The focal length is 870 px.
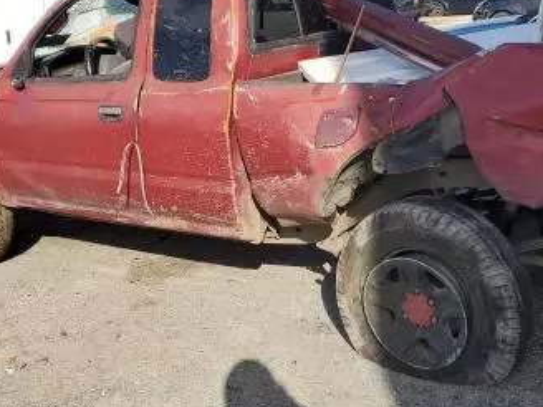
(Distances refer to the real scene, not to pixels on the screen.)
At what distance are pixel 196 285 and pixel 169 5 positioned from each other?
1776 millimetres

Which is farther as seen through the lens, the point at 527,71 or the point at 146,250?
the point at 146,250

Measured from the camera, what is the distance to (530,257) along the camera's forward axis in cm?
420

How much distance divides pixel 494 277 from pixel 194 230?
6.16 feet

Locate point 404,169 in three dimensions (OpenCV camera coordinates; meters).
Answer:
(0.59, -0.15, 3.82)

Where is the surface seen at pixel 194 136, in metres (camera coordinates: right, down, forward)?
(-0.40, -0.35, 4.61)

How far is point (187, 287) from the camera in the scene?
556 cm

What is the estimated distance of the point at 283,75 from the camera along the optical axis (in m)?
4.68

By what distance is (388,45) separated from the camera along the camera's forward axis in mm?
4764

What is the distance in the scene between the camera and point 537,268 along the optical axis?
5.22m

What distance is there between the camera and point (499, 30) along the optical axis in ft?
18.9

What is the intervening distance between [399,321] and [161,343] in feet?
4.65

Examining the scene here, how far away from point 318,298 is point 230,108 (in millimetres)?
1343

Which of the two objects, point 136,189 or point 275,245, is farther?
point 275,245

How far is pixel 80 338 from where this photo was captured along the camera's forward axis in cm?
496

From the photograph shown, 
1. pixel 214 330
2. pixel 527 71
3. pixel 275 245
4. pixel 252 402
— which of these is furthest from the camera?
pixel 275 245

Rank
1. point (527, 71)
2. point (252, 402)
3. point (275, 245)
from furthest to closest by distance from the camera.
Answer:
point (275, 245), point (252, 402), point (527, 71)

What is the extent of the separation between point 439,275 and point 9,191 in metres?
3.17

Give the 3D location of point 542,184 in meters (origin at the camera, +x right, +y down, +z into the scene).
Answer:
(1.08, -0.08, 3.42)

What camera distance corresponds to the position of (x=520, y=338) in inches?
144

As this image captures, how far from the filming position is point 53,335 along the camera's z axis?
16.5 feet

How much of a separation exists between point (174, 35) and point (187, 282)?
167 cm

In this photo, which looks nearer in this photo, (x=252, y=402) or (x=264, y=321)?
(x=252, y=402)
